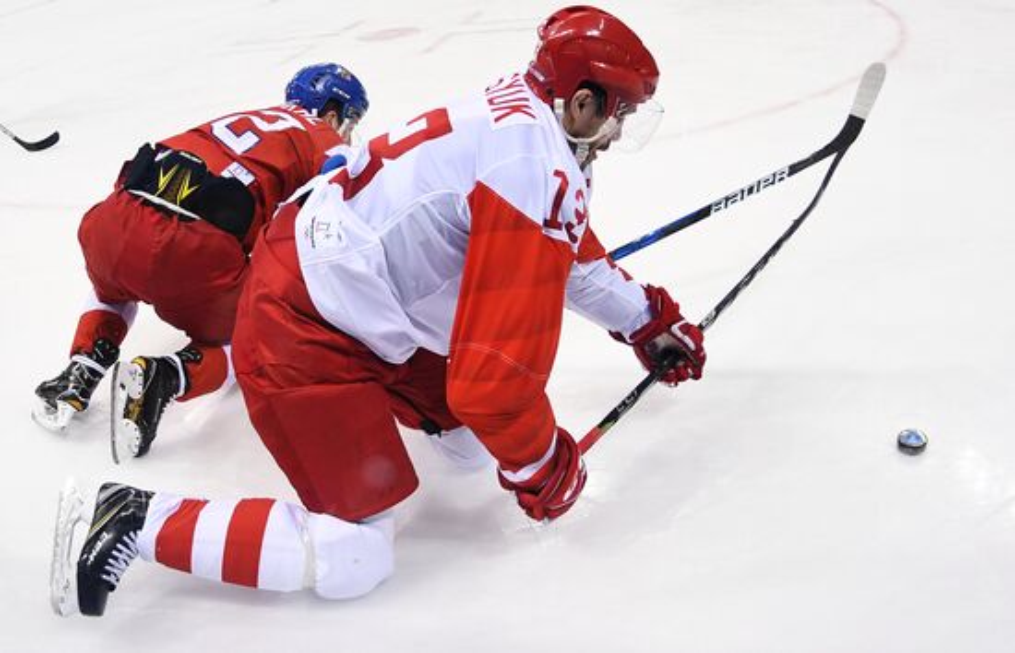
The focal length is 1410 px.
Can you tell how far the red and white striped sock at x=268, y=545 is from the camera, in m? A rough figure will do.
approx. 2.7 m
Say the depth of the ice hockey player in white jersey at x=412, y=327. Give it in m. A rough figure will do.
approx. 2.8 m
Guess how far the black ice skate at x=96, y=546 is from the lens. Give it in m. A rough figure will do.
approx. 2.7 m
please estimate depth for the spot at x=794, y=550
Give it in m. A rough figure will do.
approx. 2.8 m
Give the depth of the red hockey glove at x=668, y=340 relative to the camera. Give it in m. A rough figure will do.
approx. 3.1 m
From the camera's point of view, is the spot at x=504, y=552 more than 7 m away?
no
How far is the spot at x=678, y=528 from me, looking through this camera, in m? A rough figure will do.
approx. 2.9 m
